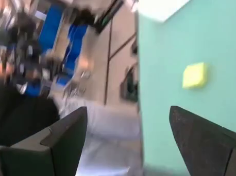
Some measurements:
The yellow cube near <194, 76> is positioned to the gripper's right.
